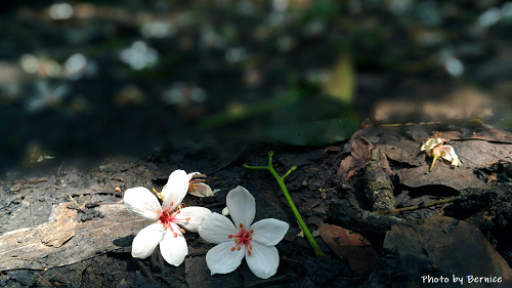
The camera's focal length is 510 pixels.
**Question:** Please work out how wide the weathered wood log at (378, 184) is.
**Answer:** 1.3 cm.

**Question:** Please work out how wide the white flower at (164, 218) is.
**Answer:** 4.0 cm.

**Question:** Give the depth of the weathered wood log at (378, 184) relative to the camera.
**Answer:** 25.1 cm.

